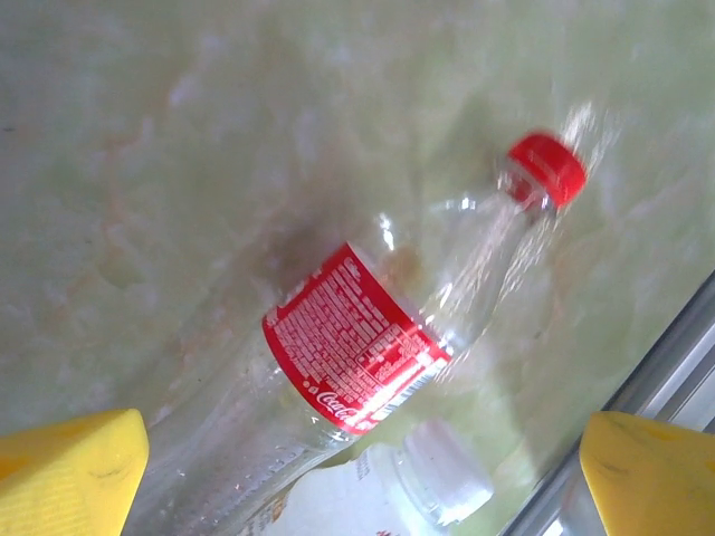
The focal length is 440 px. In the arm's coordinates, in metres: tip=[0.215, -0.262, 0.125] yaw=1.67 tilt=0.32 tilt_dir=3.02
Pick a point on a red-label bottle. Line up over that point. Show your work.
Red-label bottle: at (355, 338)
Where the gripper would land: (352, 326)
Offset right in the image ≈ 0.002 m
Offset up in the image ≈ -0.004 m
Image right, in the arm's axes = (cos(yaw), sin(yaw)) = (cos(1.67), sin(1.67)) = (-0.099, 0.995)
Image up, in the arm's axes = (-sin(yaw), cos(yaw)) = (-0.995, -0.099)
Move = offset right × image right + offset up × image up = 0.002 × (-0.099, 0.995) + (-0.004) × (-0.995, -0.099) = (0.004, 0.002) m
Target = tip + move = (0.215, -0.262) + (0.004, 0.002) = (0.219, -0.260) m
Length of the move = √(0.004² + 0.002²) = 0.004 m
Already lined up (within 0.02 m)? 0.004 < 0.02, so yes
